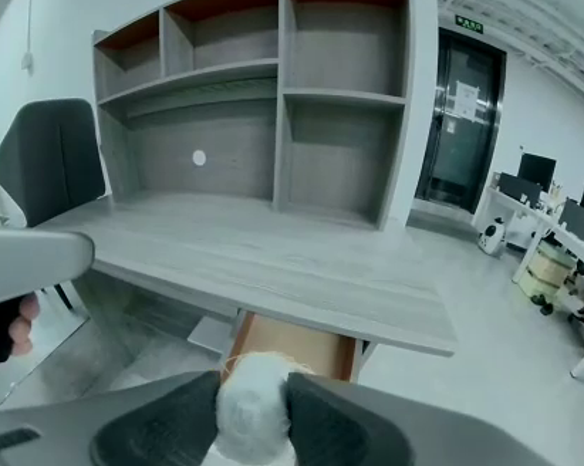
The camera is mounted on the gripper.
### Find a small white fluffy ball. Give the pixel, then the depth in inches. Not visible? Then just say 'skip'.
column 256, row 419, 3 in

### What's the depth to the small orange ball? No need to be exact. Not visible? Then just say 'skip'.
skip

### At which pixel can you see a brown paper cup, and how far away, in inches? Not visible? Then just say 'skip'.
skip

### Which one is more in the foreground, the point at column 438, row 202 or the point at column 222, row 165?
the point at column 222, row 165

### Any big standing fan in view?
no

